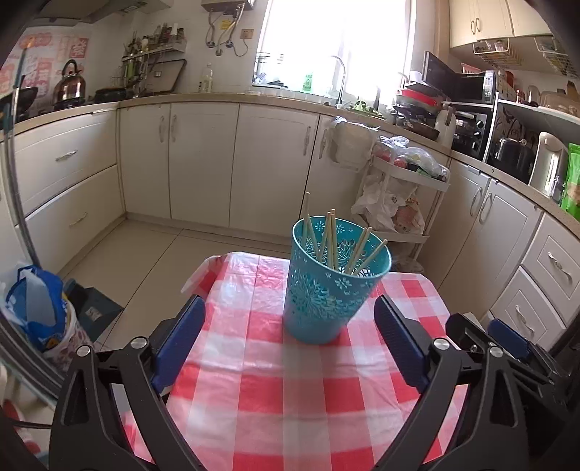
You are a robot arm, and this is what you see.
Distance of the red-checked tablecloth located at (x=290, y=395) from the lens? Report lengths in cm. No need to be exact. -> 23 centimetres
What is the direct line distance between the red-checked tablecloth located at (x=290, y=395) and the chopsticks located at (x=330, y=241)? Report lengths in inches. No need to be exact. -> 9 inches
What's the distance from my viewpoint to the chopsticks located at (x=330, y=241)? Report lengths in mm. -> 314 millimetres
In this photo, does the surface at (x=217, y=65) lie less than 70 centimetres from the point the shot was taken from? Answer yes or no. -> no
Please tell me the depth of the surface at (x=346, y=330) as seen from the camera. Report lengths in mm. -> 339 millimetres
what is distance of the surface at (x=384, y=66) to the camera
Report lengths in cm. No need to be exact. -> 118 centimetres
